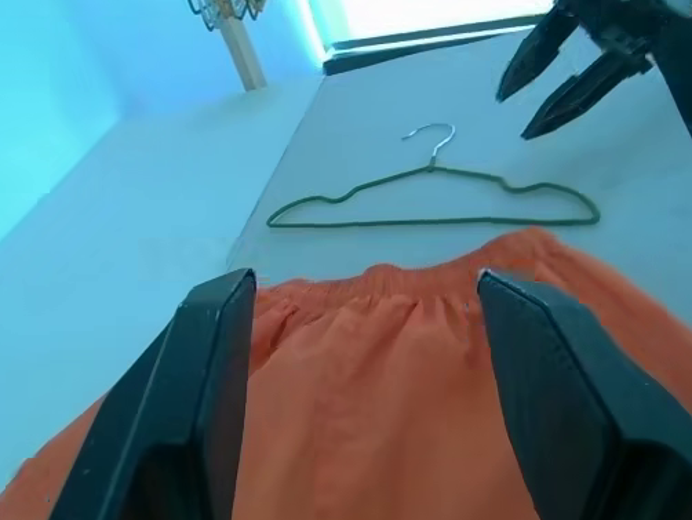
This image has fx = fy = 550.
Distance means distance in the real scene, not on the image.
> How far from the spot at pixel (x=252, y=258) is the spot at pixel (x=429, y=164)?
About 7.2 in
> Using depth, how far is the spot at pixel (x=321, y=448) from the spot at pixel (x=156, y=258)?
About 12.6 in
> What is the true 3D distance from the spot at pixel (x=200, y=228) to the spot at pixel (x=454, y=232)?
About 10.6 in
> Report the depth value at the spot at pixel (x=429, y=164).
About 19.9 in
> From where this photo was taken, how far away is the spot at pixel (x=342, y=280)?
About 15.5 in
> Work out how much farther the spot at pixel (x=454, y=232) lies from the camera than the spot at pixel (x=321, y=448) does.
About 5.0 in
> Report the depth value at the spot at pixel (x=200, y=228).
About 22.1 in
